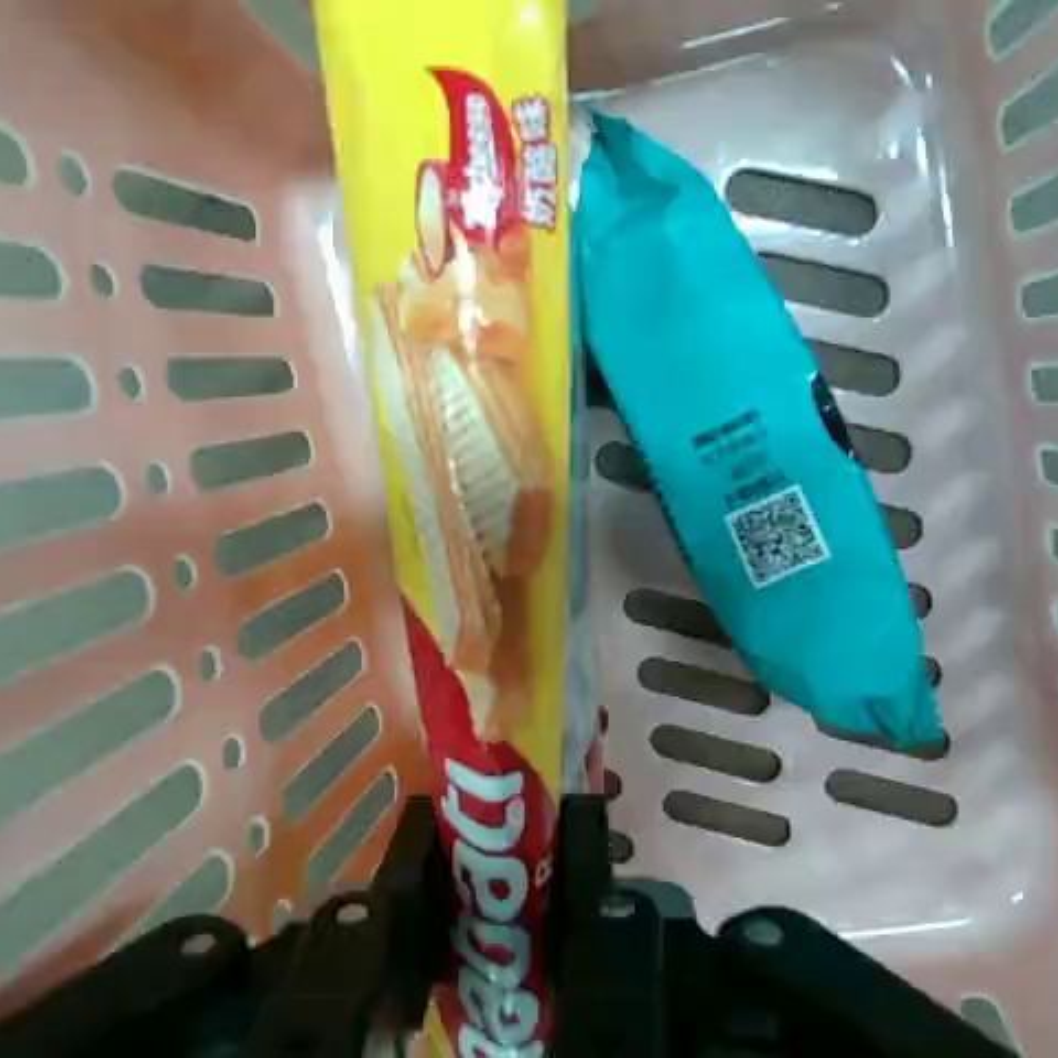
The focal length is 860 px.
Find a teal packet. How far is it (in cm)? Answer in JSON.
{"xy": [746, 519], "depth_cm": 15.8}
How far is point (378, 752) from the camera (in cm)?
20.5
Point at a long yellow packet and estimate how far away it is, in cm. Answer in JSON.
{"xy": [459, 439], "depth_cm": 10.0}
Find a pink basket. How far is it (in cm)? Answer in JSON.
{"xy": [49, 552], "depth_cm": 11.9}
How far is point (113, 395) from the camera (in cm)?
13.7
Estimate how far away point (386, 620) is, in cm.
22.0
